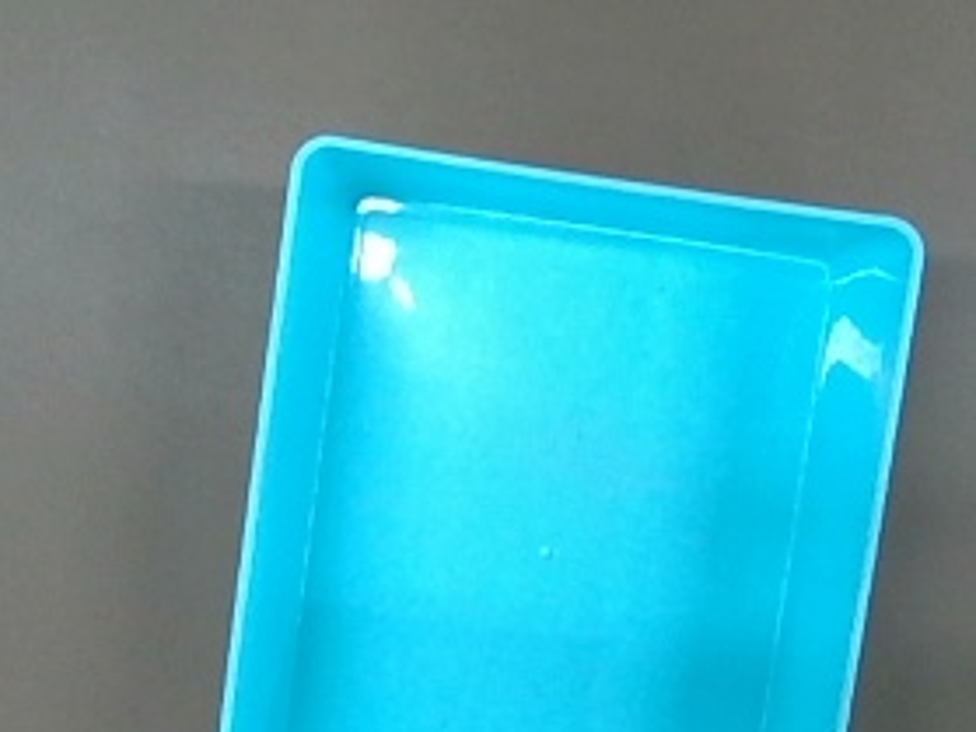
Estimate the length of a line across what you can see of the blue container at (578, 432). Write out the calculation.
Physical size ≈ 24.8 cm
Edge pixels: (246, 542), (863, 624)
Apparent size = √((863 − 246)² + (624 − 542)²) = 622 px
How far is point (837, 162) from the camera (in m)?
0.61
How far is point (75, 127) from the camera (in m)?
0.60
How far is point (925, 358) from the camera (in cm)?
62.3
